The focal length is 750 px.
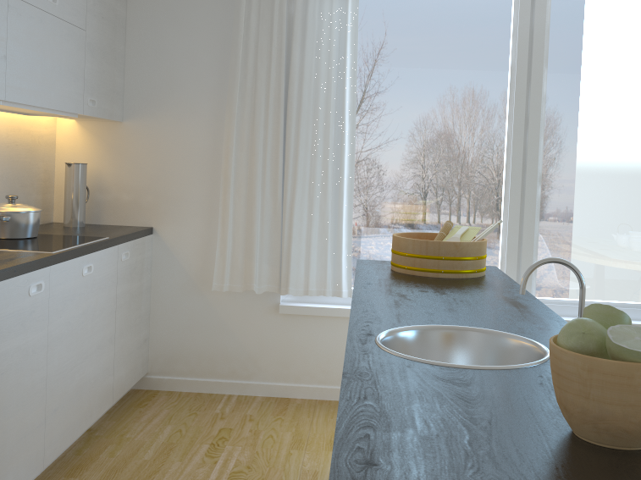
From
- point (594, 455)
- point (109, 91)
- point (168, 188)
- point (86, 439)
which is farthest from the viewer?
point (168, 188)

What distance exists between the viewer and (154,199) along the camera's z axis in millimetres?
4350

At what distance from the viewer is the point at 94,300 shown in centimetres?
349

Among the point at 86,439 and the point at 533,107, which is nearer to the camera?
the point at 86,439

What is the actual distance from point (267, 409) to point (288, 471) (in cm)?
84

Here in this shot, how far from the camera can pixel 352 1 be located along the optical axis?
4136 millimetres

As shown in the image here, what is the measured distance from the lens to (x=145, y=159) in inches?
171

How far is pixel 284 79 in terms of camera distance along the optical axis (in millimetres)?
4183

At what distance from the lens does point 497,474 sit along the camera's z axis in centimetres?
102

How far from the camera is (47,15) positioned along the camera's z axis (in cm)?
325

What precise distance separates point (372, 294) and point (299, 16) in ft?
7.37

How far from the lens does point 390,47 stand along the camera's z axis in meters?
4.27

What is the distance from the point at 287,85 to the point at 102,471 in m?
2.20

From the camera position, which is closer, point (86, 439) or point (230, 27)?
point (86, 439)

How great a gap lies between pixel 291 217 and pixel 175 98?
0.97 m

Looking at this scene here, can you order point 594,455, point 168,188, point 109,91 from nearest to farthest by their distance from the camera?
1. point 594,455
2. point 109,91
3. point 168,188

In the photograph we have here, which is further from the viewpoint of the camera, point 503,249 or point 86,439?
point 503,249

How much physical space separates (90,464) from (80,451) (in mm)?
163

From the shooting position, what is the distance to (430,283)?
2680 millimetres

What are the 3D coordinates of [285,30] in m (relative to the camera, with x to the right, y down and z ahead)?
(-0.19, -1.17, 4.14)

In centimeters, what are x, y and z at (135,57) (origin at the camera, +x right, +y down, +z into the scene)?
(-106, -105, 428)

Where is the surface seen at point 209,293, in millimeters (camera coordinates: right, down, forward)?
(-642, 306, 4384)

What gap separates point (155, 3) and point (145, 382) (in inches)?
86.3
